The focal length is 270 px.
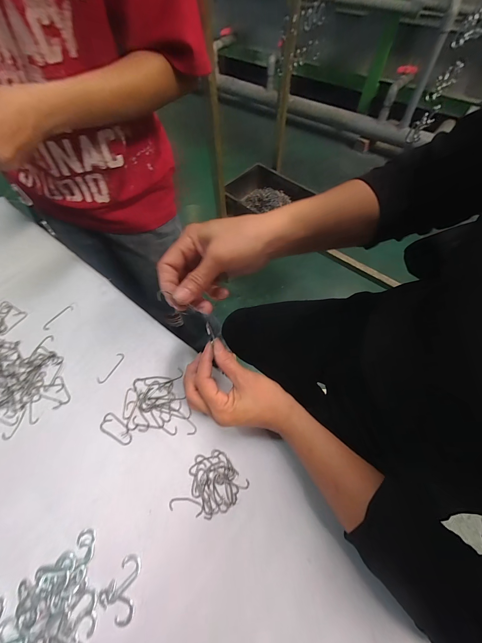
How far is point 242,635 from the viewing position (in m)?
0.235

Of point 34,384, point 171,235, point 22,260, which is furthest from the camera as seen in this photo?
point 171,235

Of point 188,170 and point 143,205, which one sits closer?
point 143,205

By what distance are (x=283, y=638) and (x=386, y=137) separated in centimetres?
254.3

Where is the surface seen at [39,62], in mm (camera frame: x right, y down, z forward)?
(-247, -318, 328)

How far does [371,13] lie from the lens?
167.8cm

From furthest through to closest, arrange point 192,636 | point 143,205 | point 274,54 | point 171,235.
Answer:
point 274,54, point 171,235, point 143,205, point 192,636

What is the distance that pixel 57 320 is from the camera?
398 millimetres

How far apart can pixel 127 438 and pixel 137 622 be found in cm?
15.7

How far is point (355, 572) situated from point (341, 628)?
4.3cm

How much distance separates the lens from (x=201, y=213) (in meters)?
1.837

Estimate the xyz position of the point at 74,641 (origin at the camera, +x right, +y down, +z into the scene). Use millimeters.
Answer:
(-145, 280, 233)

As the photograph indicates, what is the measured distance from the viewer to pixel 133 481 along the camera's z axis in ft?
0.969

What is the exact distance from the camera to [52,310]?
1.339ft

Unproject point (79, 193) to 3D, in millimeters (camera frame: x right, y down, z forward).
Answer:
(-297, -236, 492)

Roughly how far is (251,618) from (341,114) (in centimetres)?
268.8

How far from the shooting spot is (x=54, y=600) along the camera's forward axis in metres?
0.245

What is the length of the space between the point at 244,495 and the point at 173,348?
0.198m

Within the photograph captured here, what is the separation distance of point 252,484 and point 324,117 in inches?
100.88

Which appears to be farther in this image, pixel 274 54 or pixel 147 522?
pixel 274 54

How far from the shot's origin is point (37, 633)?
0.235 m

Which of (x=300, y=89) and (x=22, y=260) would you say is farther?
(x=300, y=89)

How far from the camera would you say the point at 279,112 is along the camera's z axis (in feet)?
3.269
